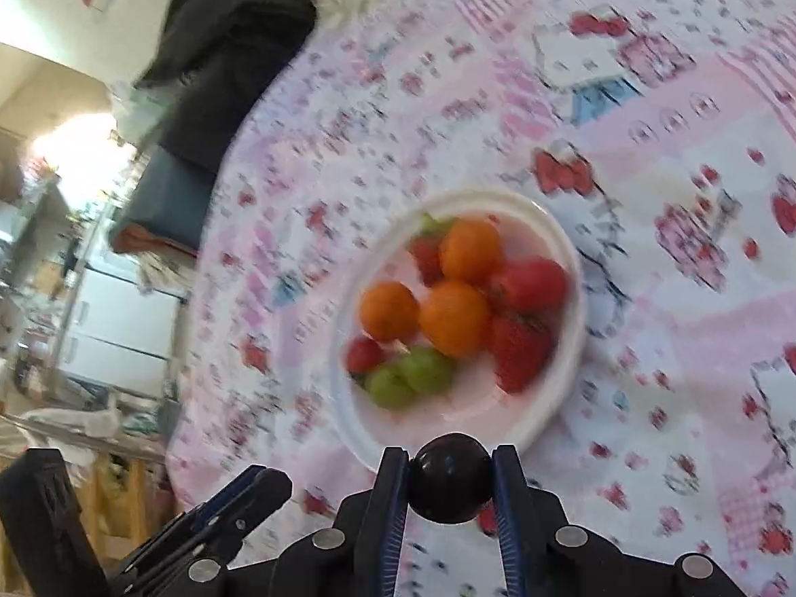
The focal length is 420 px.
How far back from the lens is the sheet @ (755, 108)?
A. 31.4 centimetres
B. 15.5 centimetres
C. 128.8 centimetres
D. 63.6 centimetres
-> B. 15.5 centimetres
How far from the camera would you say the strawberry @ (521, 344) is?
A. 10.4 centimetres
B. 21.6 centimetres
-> B. 21.6 centimetres
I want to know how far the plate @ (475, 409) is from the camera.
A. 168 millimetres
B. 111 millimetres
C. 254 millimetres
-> C. 254 millimetres
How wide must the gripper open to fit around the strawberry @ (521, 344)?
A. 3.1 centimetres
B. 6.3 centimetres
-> A. 3.1 centimetres
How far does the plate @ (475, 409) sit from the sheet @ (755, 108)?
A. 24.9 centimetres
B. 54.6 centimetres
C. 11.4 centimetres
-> A. 24.9 centimetres
